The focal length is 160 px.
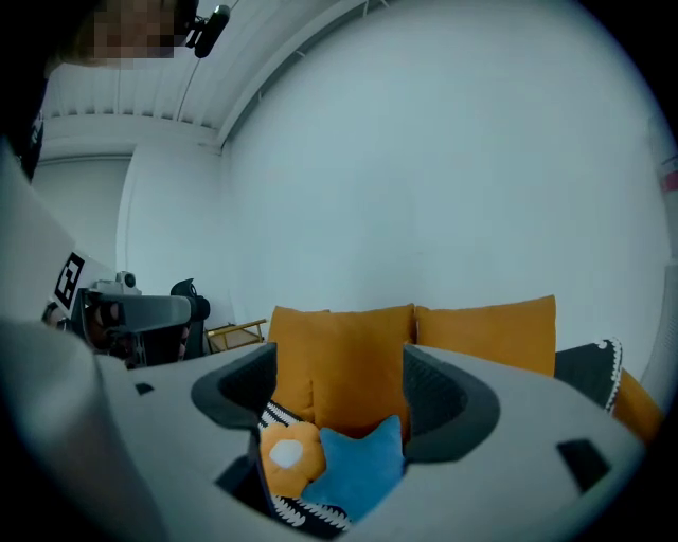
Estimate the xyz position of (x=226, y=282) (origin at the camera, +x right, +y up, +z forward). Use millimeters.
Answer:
(-1066, -114, 1360)

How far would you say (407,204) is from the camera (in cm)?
45.8

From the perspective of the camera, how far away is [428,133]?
0.380m

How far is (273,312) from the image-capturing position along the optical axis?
0.857 m

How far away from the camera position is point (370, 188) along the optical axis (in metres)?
0.526

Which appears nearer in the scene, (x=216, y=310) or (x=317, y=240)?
(x=317, y=240)

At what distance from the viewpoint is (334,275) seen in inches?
25.56

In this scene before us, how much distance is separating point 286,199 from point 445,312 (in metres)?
0.861

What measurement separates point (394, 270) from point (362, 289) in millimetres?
137

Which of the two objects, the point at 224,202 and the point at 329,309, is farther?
the point at 224,202

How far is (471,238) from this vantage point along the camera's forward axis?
14.10 inches

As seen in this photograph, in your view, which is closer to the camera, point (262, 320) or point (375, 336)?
point (375, 336)

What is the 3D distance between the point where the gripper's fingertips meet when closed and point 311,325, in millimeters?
521

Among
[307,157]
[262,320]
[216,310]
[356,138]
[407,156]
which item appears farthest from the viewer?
[216,310]

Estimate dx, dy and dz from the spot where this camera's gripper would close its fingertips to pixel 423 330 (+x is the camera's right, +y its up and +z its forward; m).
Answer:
(0.233, -0.107, 0.272)

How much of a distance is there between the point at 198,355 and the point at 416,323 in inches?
51.00

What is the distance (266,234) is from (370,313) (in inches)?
30.97

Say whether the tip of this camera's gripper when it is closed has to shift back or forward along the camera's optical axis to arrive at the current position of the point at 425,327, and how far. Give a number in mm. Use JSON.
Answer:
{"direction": "forward", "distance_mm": 271}

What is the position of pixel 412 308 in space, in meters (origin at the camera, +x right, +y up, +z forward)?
(0.223, -0.114, 0.444)

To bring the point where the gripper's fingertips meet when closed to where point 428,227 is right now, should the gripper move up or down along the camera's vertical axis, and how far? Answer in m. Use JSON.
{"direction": "up", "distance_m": 0.181}

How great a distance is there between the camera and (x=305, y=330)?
2.057ft

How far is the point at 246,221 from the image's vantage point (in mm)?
1090

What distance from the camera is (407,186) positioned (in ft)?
1.477

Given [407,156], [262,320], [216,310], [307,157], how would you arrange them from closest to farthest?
[407,156]
[307,157]
[262,320]
[216,310]

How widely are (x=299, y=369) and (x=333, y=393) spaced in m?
0.202

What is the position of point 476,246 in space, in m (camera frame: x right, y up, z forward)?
(0.376, 0.066, 0.353)

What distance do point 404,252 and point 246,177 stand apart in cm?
132.7
